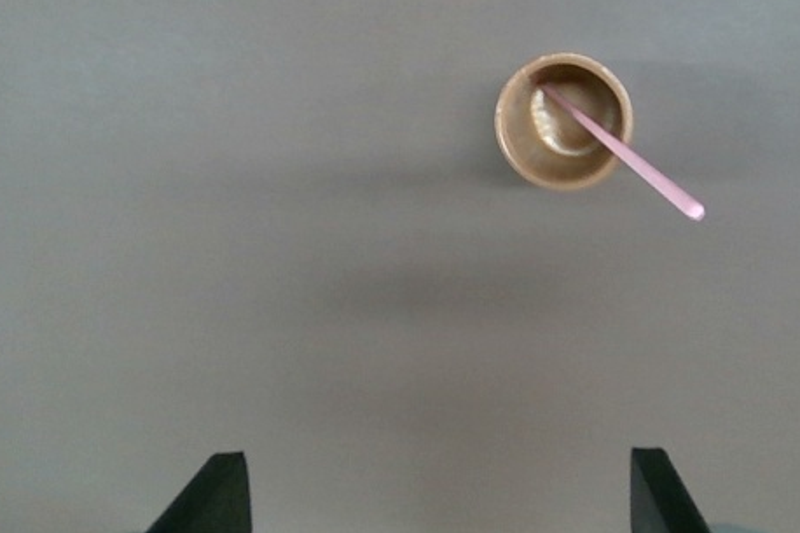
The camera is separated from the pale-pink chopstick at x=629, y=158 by 0.376 m.
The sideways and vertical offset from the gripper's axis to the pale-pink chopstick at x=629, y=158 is 0.093 m right and 0.068 m up.
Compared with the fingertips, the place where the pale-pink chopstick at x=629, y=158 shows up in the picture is higher.
